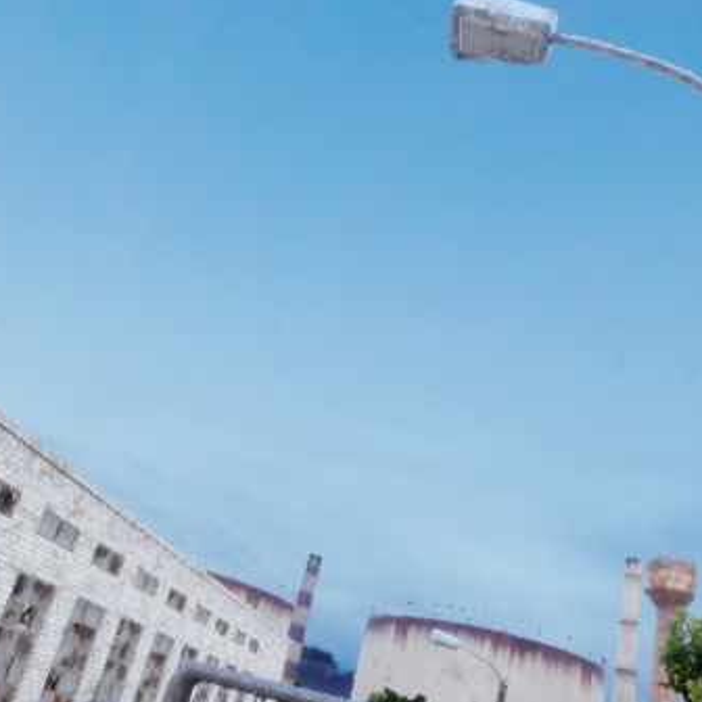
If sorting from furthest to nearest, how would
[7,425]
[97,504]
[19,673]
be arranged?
1. [97,504]
2. [19,673]
3. [7,425]

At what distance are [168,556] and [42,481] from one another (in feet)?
41.8

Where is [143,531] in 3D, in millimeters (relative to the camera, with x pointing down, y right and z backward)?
(9342, -10599, -32114)

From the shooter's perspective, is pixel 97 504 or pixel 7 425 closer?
pixel 7 425

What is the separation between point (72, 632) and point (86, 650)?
32736 mm

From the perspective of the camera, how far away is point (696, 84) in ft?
18.3

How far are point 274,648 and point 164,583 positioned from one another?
27.0m

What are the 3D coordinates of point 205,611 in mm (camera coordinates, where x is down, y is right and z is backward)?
(17585, -9779, -41822)

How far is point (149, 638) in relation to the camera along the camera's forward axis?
34025 mm

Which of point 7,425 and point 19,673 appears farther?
point 19,673

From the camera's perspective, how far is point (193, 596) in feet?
129

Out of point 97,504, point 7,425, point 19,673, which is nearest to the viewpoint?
point 7,425

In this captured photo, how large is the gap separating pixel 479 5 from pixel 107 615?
31095mm

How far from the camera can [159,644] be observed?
124 ft

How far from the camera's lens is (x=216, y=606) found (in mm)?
43029

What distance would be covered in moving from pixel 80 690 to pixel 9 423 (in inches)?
559

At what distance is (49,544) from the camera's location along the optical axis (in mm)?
25234

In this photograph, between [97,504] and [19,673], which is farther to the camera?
[97,504]

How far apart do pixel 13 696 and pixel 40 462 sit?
942 centimetres

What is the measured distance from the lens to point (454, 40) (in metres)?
6.41

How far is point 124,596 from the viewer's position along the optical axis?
31150 mm

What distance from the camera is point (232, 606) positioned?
46165 mm

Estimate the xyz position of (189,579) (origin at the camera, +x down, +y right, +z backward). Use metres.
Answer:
(14.16, -9.95, -38.40)
